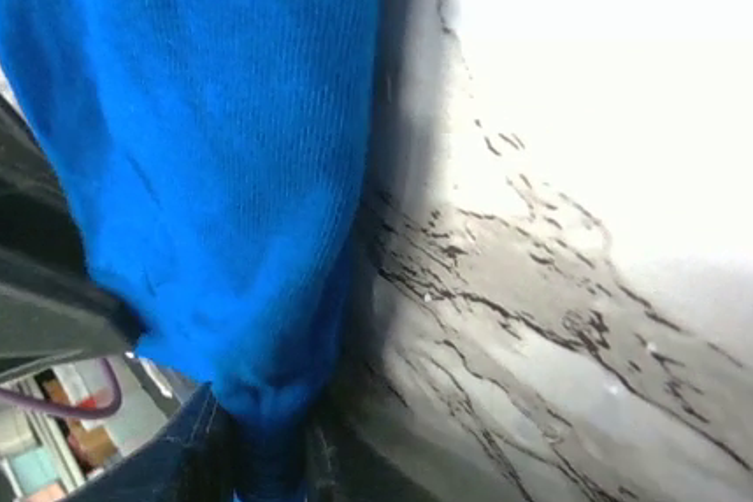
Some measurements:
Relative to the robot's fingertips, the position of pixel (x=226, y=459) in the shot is lower.
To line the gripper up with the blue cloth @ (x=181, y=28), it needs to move 0.8 cm left.
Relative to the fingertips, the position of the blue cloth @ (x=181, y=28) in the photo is higher.
